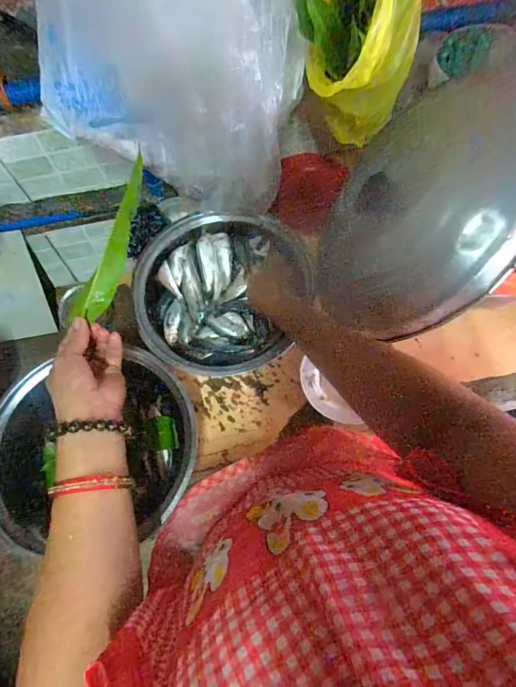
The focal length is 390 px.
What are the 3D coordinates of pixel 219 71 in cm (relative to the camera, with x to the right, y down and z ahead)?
(-3.7, -25.9, 37.4)

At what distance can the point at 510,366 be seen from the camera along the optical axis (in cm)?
57.4

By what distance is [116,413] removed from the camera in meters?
0.379

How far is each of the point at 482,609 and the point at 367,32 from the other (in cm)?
46.2

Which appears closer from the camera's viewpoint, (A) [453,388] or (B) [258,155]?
(A) [453,388]

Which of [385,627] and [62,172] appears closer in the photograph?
[385,627]

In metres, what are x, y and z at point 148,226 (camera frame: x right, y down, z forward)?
(-0.176, -0.188, 0.634)

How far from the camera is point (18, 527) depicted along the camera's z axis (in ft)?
1.536

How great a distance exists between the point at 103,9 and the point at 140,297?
1.020ft

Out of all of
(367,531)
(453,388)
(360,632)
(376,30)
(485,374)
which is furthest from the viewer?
(485,374)

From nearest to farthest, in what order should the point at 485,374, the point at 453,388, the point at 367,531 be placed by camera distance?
the point at 367,531 < the point at 453,388 < the point at 485,374

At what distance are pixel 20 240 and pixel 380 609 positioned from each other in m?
0.782

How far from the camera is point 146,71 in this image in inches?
15.49

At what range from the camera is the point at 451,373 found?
57.7cm

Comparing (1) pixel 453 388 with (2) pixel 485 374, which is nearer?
(1) pixel 453 388

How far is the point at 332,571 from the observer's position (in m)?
0.202

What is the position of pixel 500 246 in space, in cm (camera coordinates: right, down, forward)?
(22.2, -8.9, 36.0)

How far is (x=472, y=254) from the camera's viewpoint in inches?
14.60

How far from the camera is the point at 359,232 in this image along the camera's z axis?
0.497 metres

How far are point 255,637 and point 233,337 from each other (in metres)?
0.409

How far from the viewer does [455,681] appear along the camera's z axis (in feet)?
0.481

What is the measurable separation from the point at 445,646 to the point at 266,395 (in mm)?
421

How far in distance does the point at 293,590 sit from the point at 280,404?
0.359 meters
